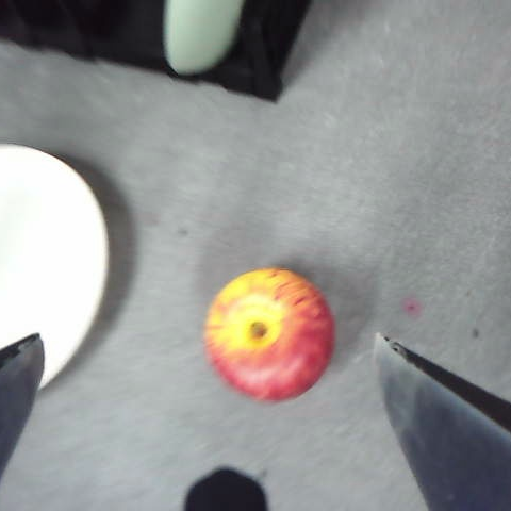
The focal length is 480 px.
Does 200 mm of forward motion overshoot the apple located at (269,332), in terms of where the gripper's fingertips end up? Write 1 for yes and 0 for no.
1

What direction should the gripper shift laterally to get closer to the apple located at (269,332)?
right

